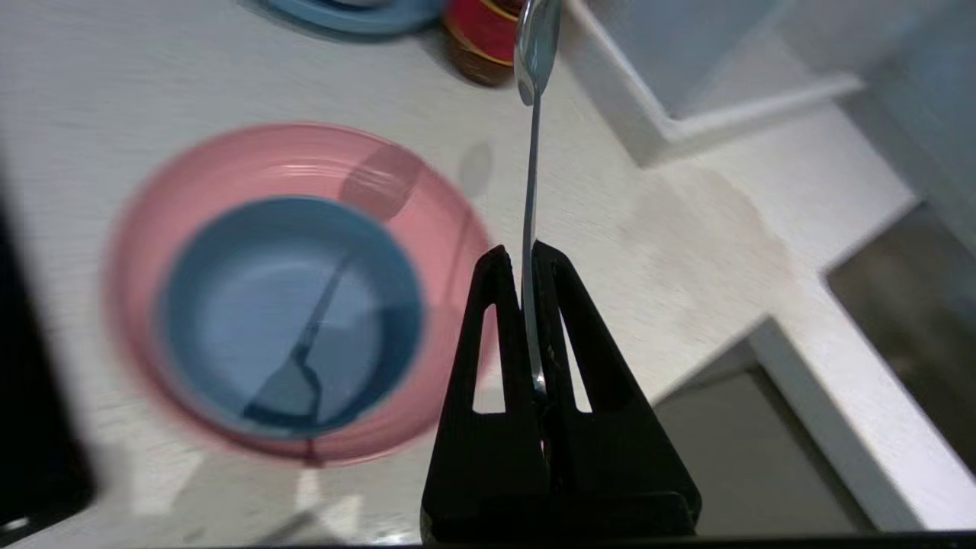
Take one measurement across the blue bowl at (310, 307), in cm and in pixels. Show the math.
True span ≈ 13.1 cm
Endpoints: (169, 361), (412, 270)
Apparent span = √((412 - 169)² + (361 - 270)²) = 259 px
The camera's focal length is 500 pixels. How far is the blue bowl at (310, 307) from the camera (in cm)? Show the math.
Distance from the camera = focal length · true span / apparent span = 500 · 13.1 / 259 = 25.3 cm
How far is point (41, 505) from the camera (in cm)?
20.1
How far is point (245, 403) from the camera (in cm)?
24.8
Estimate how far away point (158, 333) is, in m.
0.243
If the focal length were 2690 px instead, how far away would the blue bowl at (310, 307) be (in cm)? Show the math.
Distance from the camera = focal length · true span / apparent span = 2690 · 13.1 / 259 = 136.1 cm
